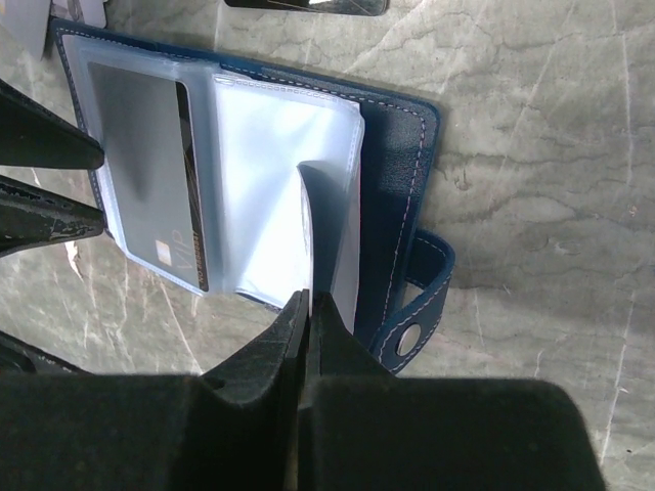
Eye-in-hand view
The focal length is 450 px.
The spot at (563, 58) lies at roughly 0.10m from the camera.
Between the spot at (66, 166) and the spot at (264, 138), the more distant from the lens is the spot at (66, 166).
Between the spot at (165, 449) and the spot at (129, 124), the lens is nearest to the spot at (165, 449).
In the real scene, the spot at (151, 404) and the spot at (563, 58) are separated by 0.11m, point to point.
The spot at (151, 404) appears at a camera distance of 0.03m.
